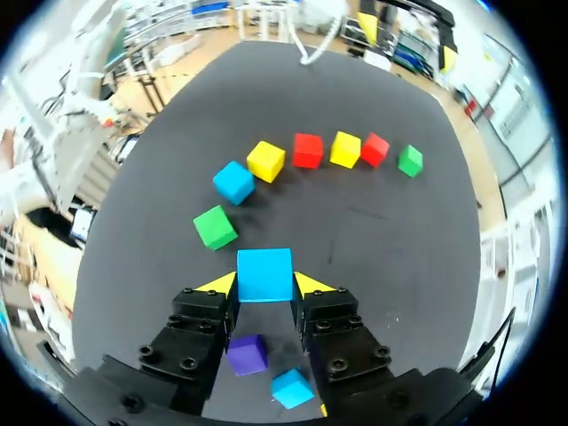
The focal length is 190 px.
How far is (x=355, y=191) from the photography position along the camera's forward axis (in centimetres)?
21.6

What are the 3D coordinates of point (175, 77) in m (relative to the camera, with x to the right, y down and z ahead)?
(-1.138, -1.526, 1.598)

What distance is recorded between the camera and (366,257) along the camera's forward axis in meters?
0.18

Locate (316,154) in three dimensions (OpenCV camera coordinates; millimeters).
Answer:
(50, -59, 201)

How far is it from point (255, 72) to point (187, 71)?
2109 mm

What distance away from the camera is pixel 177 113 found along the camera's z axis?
27.0 centimetres

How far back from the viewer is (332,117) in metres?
0.26

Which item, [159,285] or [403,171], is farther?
[403,171]

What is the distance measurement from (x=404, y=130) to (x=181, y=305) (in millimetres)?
394

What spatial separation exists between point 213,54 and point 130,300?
109.14 inches

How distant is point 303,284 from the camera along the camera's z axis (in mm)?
85

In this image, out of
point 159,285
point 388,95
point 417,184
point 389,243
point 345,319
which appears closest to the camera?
point 345,319

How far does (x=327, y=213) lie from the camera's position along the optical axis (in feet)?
0.67

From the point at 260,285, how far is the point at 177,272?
128mm

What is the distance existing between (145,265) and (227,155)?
173 millimetres

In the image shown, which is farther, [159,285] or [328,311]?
[159,285]

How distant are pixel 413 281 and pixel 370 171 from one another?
15.8cm

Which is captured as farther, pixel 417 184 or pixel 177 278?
pixel 417 184

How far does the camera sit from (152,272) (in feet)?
0.57

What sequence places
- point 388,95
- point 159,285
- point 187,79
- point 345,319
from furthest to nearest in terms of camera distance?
point 187,79, point 388,95, point 159,285, point 345,319

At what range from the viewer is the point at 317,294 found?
0.07 m

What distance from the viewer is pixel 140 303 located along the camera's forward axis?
0.520 ft

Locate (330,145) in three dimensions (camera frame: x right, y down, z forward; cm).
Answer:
(8.1, -8.6, 24.2)
